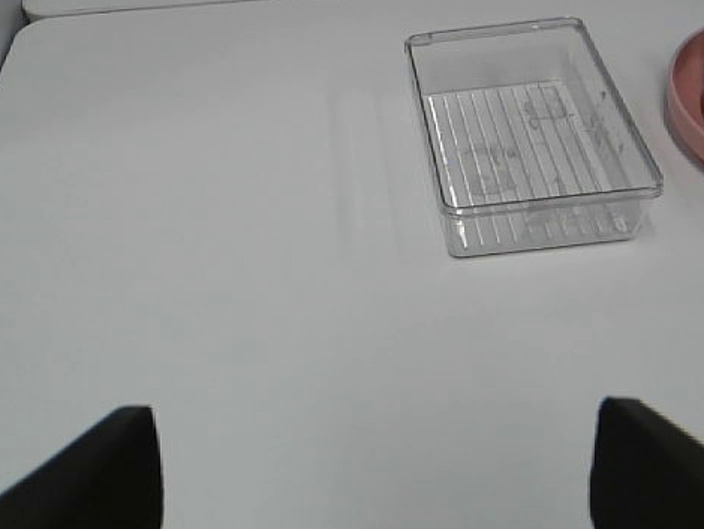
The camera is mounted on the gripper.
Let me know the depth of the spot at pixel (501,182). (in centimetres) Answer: Close to 51.4 cm.
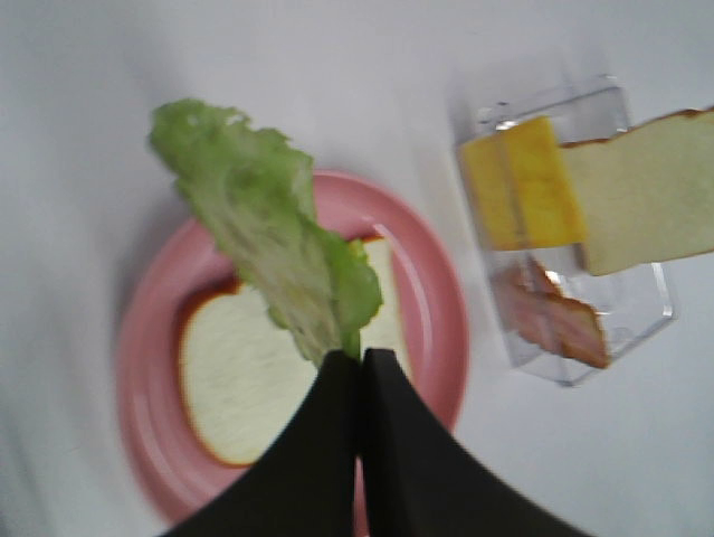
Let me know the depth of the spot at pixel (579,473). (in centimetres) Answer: Close to 44.8 cm.
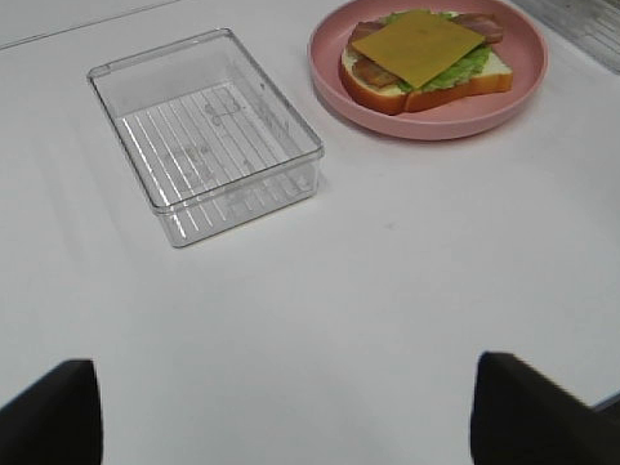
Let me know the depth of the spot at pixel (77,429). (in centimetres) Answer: Close to 10.5 cm.
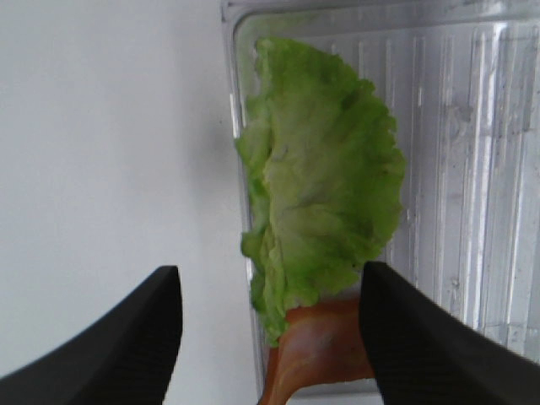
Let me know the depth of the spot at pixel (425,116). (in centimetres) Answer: Close to 17.6 cm.
